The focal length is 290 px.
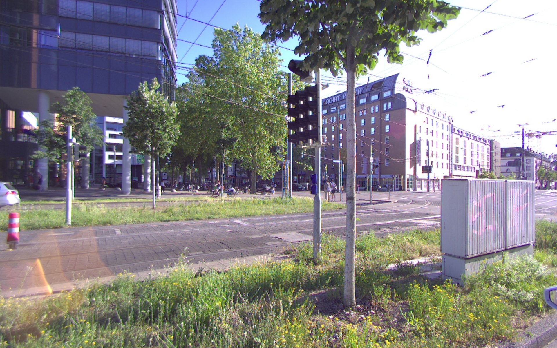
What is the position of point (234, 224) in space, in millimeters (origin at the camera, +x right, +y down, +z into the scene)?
(-1698, 1710, 10511)

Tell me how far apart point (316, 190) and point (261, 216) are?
707cm

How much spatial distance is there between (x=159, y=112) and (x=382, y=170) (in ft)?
221

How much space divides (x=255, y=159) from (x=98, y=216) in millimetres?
28179

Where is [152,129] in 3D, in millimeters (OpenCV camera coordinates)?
(-6334, -2220, 14129)

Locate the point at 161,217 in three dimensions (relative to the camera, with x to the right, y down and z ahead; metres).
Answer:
(-4.89, 1.62, 11.76)

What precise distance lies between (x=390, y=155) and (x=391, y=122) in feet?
26.7

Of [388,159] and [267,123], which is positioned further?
[388,159]

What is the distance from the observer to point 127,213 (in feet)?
39.1

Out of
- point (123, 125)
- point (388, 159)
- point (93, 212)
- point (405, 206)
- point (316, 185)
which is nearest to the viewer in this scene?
point (316, 185)

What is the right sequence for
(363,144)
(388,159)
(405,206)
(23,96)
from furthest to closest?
(363,144) > (388,159) > (23,96) > (405,206)

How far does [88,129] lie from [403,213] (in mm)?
23131

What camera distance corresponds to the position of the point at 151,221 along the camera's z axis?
1118 centimetres

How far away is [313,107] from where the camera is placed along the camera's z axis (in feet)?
17.7

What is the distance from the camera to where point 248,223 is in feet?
35.0

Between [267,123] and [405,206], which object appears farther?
[267,123]

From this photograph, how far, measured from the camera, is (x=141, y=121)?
14.2 meters

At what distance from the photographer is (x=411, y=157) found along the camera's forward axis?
71.2 meters

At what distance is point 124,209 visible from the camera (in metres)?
11.9

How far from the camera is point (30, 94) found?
30.2m

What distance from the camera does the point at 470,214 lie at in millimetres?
4128

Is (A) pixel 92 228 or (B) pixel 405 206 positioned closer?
(A) pixel 92 228

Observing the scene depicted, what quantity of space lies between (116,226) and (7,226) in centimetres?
332
